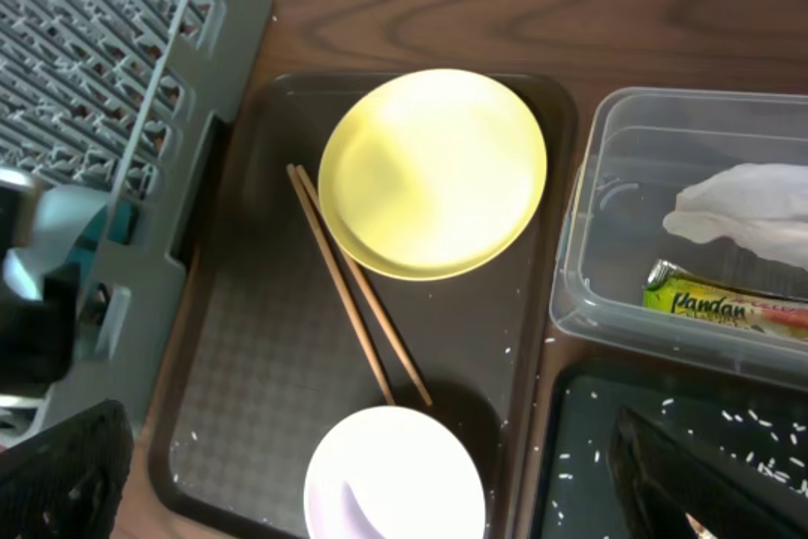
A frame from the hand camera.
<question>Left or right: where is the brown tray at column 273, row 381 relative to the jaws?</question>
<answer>left</answer>
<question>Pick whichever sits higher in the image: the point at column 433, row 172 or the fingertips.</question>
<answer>the point at column 433, row 172</answer>
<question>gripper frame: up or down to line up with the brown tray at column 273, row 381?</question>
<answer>down</answer>
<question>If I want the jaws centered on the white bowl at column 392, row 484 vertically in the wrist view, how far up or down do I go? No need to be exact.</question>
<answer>213 millimeters down</answer>
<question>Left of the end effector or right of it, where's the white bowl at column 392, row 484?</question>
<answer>right</answer>
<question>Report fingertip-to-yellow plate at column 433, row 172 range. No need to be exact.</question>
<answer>approx. 341 millimeters</answer>
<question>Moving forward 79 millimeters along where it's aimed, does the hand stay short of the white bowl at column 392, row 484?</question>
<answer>yep</answer>
